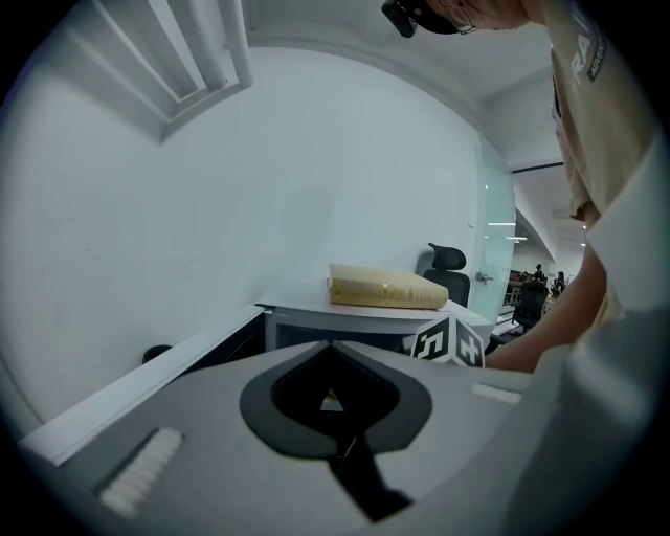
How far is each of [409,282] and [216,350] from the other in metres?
0.30

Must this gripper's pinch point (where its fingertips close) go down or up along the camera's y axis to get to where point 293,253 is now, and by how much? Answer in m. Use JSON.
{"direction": "up", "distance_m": 0.120}

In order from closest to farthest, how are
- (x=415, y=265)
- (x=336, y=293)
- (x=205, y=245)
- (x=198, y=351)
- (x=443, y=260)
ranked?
1. (x=198, y=351)
2. (x=336, y=293)
3. (x=205, y=245)
4. (x=443, y=260)
5. (x=415, y=265)

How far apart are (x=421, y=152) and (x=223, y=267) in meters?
1.43

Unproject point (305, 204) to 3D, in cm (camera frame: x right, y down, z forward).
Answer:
(-14.9, -31.9, 77.2)

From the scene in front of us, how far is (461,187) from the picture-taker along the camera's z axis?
3.232 feet

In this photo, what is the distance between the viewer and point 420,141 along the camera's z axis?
85.6 centimetres

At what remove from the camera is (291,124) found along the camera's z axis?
2.222 feet

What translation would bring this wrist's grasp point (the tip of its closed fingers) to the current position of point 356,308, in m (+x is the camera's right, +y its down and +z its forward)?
(0.026, 0.011, 0.130)

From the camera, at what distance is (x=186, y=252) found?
660 millimetres

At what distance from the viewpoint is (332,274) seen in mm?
266

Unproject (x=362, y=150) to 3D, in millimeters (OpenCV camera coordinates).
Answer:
(164, -676, 788)

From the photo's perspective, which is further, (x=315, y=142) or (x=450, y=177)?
(x=450, y=177)

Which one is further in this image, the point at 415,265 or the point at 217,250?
the point at 415,265

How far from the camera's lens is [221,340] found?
0.12 meters

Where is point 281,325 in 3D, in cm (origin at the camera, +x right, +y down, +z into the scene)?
(-8.1, 8.9, 22.7)

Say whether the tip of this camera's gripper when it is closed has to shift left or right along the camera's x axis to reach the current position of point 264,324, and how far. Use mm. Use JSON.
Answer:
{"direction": "left", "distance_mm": 107}

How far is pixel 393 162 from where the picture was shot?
0.84 meters

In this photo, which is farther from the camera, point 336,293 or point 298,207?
point 298,207

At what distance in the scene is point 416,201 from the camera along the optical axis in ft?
2.99

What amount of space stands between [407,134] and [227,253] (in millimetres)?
1337

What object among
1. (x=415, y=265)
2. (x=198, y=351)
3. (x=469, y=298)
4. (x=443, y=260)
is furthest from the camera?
(x=469, y=298)

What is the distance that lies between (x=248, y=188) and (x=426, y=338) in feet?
2.94

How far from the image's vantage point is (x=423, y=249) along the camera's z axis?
0.98 metres

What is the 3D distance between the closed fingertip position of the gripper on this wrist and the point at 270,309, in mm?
146

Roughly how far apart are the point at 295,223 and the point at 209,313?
2.280 ft

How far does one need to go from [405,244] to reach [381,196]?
332 mm
